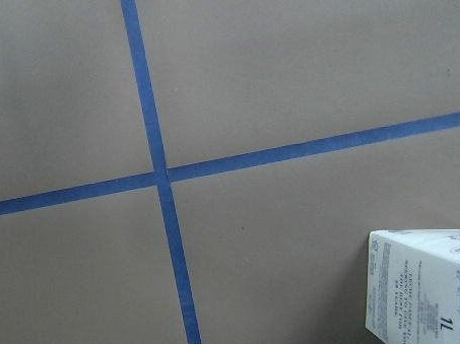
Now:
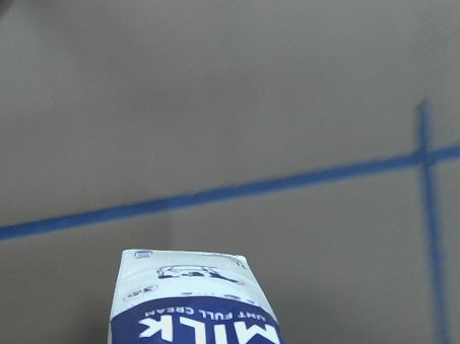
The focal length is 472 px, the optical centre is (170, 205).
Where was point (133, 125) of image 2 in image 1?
[437, 31]
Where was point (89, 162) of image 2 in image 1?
[389, 73]
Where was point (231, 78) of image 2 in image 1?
out of view
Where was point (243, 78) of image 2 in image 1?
out of view
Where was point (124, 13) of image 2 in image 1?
out of view
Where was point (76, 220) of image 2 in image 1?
[372, 136]
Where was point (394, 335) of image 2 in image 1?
out of view
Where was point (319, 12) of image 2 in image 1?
out of view
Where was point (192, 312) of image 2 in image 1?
out of view
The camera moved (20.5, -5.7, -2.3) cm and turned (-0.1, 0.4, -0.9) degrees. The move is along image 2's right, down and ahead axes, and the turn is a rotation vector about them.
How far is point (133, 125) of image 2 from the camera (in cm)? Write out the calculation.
Match in image 1: (437, 31)
Lens distortion: small
Corrected for the turn = (437, 31) rotated by (0.1, -0.4, 0.9) degrees = (436, 35)
Parallax in x = 436 - 133 = 303 px
Pixels from centre = 436 - 170 = 266 px
Depth = (focal length · move right - pixels from centre · move ahead) / parallax = (472 · 20.5 - 266 · (-2.3)) / 303 = (9676 - (-611.8)) / 303 = 10287.8 / 303 = 34.0 cm
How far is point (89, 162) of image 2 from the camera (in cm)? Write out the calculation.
Match in image 1: (389, 73)
Lens distortion: small
Corrected for the turn = (389, 73) rotated by (0.1, -0.4, 0.9) degrees = (387, 76)
Parallax in x = 387 - 89 = 298 px
Pixels from centre = 387 - 170 = 217 px
Depth = (focal length · move right - pixels from centre · move ahead) / parallax = (472 · 20.5 - 217 · (-2.3)) / 298 = (9676 - (-499.1)) / 298 = 10175.1 / 298 = 34.1 cm
